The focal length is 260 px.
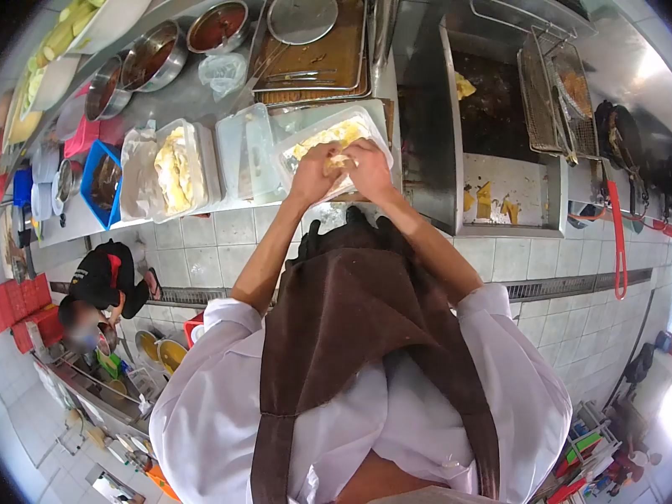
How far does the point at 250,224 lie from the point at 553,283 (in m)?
2.22

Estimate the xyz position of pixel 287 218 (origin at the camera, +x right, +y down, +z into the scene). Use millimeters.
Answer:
(-90, -63, 475)

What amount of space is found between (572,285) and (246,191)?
95.24 inches

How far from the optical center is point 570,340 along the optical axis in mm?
1438

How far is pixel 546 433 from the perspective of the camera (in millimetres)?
124

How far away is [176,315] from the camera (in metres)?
1.91

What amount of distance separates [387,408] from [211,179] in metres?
0.66

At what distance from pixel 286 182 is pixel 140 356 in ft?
7.87

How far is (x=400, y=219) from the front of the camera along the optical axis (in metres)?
0.46

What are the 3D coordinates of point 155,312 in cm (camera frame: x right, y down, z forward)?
(-167.8, 53.5, 192.1)

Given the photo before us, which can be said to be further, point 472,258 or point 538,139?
point 472,258

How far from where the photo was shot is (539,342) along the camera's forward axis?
146.6 cm

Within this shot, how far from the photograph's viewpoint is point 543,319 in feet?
4.77

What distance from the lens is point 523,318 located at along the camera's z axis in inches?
59.20

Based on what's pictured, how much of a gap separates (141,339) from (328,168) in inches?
97.48

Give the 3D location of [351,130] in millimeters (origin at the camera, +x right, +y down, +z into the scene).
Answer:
(33, -290, 568)

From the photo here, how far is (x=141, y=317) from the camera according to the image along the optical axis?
195.8 cm

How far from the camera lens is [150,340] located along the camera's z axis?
176.1 cm

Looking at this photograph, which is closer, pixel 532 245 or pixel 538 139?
pixel 538 139

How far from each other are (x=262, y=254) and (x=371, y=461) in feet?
1.27
